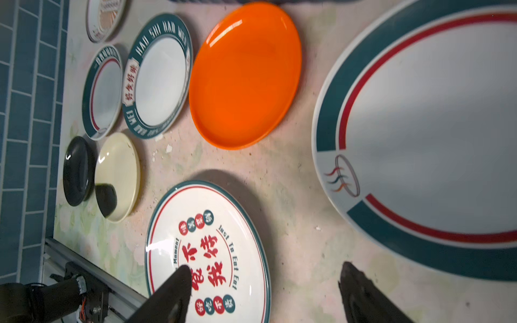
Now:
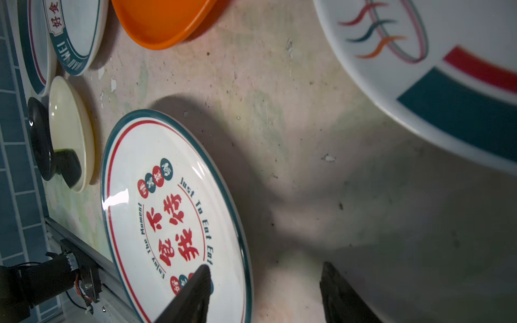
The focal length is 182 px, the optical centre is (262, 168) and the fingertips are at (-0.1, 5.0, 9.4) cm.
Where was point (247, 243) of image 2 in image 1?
[270, 276]
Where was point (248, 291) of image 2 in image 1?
[267, 310]
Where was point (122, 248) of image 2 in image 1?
[155, 274]
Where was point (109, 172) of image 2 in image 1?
[159, 213]
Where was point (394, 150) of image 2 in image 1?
[349, 230]
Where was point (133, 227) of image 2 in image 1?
[167, 256]
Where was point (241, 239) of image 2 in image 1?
[265, 271]
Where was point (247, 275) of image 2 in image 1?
[267, 298]
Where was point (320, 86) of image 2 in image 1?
[314, 190]
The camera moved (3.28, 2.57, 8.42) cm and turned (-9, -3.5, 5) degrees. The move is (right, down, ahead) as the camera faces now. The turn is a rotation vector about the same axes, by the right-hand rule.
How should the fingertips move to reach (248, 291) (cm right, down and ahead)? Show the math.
Same point in image 1: (267, 310)
Lens distortion: small
With the camera's turn undone = (267, 310) rotated by (9, 3.5, -5) degrees = (287, 268)
Shift in x = 287 - 248 = 39 px
Pixels from centre = 287 - 262 = 25 px
Depth = (focal length · move right - pixels from centre · move ahead) / shift = (182 · 3.28 - 25 · 8.42) / 39 = (596.96 - 210.5) / 39 = 386.46 / 39 = 9.9 cm
Right of the camera ≈ -0.8 cm
Down from the camera ≈ 6.3 cm
Offset = (right, down, depth) - fingertips = (-0.8, 6.3, 9.9) - (-0.1, 5.0, 9.4) = (-0.7, 1.3, 0.5) cm
Would closing now pinch that exact spot? maybe
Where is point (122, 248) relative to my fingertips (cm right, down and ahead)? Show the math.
Same point in image 1: (155, 274)
Lens distortion: small
With the camera's turn undone = (155, 274) rotated by (9, 3.5, -5) degrees = (184, 243)
Shift in x = 184 - 122 = 62 px
Pixels from centre = 184 - 262 = -78 px
Depth = (focal length · move right - pixels from centre · move ahead) / shift = (182 · 3.28 - (-78) · 8.42) / 62 = (596.96 - (-656.76)) / 62 = 1253.72 / 62 = 20.2 cm
Right of the camera ≈ -15.7 cm
Down from the camera ≈ 8.3 cm
Offset = (right, down, depth) - fingertips = (-15.7, 8.3, 20.2) - (-0.1, 5.0, 9.4) = (-15.6, 3.3, 10.8) cm
Would closing now pinch that exact spot? no
